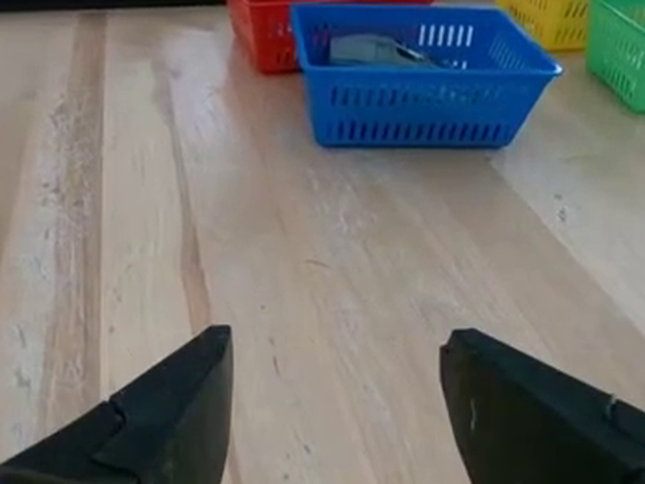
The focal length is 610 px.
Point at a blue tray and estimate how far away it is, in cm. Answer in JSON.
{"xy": [456, 104], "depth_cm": 35.6}
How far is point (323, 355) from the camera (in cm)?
25.0
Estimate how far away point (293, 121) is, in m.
0.404
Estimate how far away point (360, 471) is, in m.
0.210
